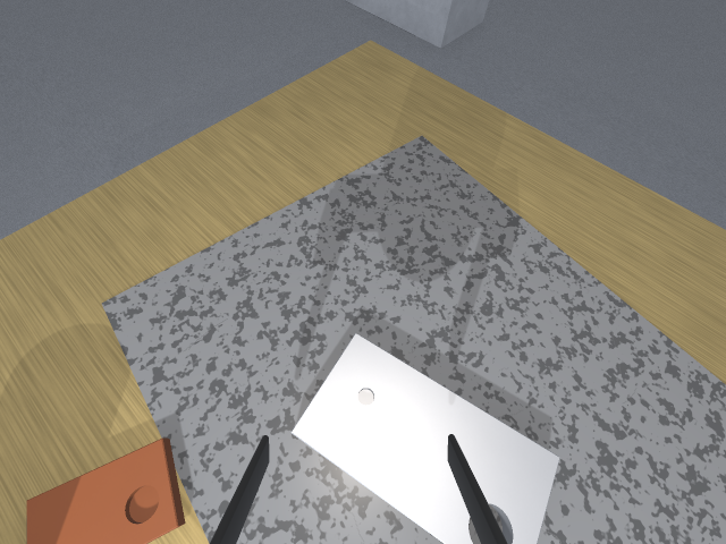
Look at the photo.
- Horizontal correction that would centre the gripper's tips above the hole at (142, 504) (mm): 109
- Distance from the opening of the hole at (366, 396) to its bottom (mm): 4
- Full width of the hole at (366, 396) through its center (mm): 10
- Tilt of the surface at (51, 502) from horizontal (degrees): 0
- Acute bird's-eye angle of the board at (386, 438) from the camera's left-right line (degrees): 31
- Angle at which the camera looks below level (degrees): 61
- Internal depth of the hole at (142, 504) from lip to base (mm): 4
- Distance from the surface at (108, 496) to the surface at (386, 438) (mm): 142
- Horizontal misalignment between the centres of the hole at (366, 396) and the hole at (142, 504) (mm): 122
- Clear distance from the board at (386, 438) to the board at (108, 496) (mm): 63
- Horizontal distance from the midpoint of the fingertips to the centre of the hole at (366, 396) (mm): 27
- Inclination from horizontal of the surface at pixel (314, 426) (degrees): 0
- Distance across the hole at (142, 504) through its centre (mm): 16
